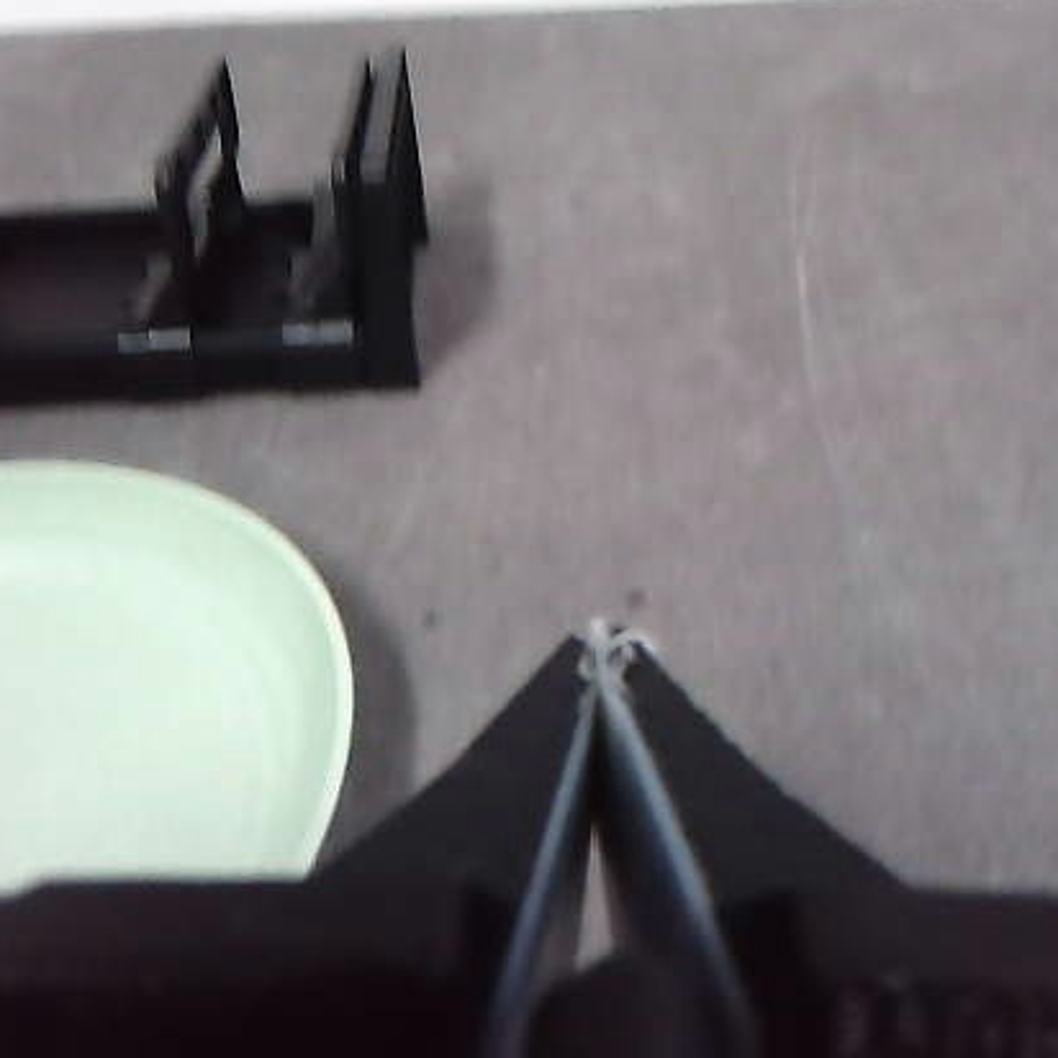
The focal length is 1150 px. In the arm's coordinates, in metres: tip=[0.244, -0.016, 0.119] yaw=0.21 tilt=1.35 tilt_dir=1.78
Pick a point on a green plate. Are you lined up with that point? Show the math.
Green plate: at (57, 671)
Where the gripper would land if lowered straight down: below the picture
Error right in the picture ≈ -0.134 m
Error up in the picture ≈ 0.106 m
Picture right, in the arm's axes = (cos(yaw), sin(yaw)) = (cos(0.21), sin(0.21)) = (0.978, 0.208)
Picture up, in the arm's axes = (-sin(yaw), cos(yaw)) = (-0.208, 0.978)
Move = error right × picture right + error up × picture up = -0.134 × (0.978, 0.208) + 0.106 × (-0.208, 0.978) = (-0.153, 0.076) m
Goal = tip + move = (0.244, -0.016) + (-0.153, 0.076) = (0.091, 0.060) m
Distance to move = √((-0.153)² + 0.076²) = 0.171 m
Lined up (within 0.02 m)? 0.171 ≥ 0.02, so no
